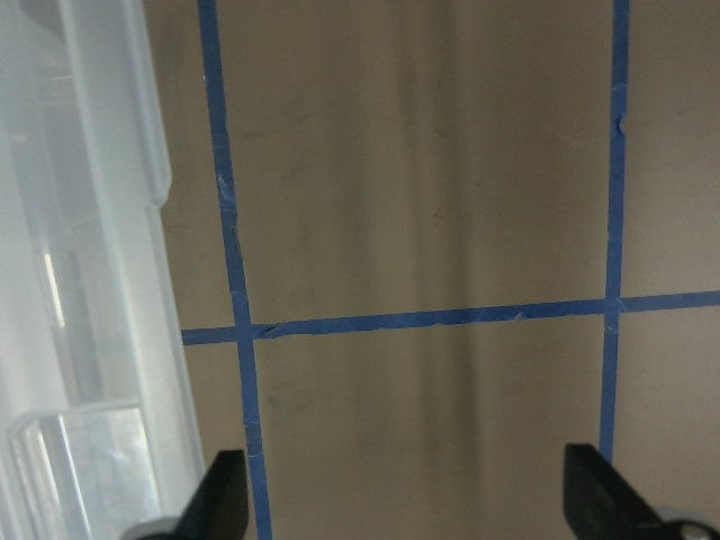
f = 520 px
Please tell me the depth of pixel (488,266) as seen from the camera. 0.327 m
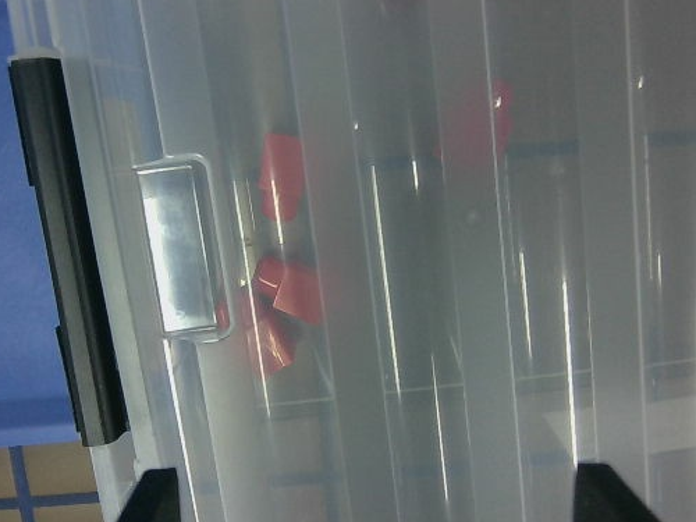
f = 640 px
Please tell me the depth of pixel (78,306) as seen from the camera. 0.233 m
